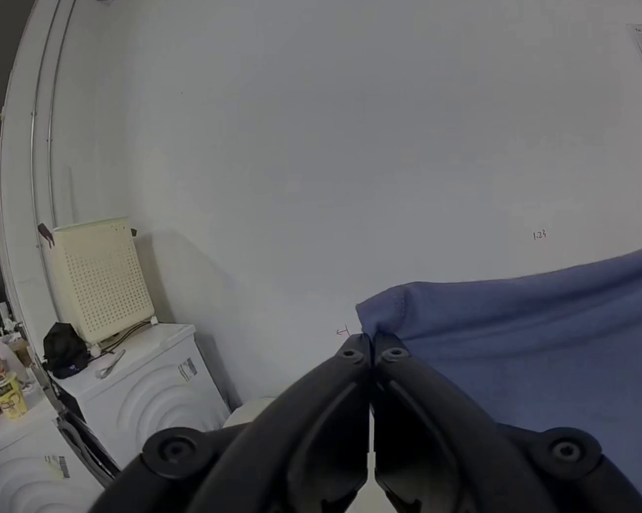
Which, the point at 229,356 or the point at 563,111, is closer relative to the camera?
the point at 563,111

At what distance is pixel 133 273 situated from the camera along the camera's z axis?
1077 millimetres

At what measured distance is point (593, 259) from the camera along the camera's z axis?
0.54 m

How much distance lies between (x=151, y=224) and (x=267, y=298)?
0.73 meters

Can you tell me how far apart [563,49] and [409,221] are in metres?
0.71

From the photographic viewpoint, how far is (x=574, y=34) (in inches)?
15.02

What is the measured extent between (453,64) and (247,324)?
1.14 m

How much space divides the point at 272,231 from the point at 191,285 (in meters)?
0.53

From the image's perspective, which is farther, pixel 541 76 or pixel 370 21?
pixel 370 21

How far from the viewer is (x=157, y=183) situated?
114.2 cm

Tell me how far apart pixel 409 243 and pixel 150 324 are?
114.7 cm

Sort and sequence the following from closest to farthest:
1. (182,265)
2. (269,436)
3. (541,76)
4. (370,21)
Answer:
(269,436) → (541,76) → (370,21) → (182,265)

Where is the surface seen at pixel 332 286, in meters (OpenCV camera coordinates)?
(0.034, 0.094, 0.889)

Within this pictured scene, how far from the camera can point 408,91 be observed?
25.41 inches

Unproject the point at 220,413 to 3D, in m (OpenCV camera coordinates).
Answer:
(-0.445, 0.679, 1.063)

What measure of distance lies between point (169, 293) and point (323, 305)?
83.7 centimetres

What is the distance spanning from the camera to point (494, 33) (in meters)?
0.49

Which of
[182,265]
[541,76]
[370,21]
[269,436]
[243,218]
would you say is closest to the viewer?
[269,436]

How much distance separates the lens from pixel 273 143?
850mm

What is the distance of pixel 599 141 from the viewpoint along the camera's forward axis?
455 mm

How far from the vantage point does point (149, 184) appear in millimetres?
1171

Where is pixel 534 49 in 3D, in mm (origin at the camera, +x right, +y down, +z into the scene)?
(576, -558, 461)

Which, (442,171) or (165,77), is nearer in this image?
(442,171)
